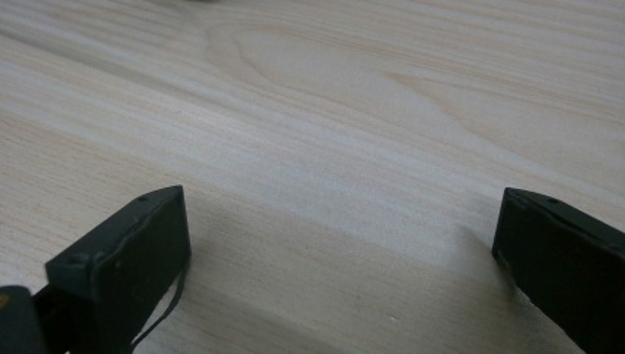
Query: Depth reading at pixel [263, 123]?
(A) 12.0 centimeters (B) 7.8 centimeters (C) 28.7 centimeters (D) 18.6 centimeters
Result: A
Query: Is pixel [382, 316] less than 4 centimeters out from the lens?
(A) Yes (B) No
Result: B
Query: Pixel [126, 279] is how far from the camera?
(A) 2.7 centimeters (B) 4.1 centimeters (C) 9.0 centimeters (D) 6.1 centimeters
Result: D
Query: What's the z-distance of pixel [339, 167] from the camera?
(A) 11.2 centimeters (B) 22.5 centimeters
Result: A
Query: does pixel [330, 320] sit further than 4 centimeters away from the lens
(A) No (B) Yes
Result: B
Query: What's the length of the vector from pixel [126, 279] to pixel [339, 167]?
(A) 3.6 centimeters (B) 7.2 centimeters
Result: B
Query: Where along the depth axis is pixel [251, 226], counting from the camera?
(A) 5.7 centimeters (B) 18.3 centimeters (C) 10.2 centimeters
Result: C
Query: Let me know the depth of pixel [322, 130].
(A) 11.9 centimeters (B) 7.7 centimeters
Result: A
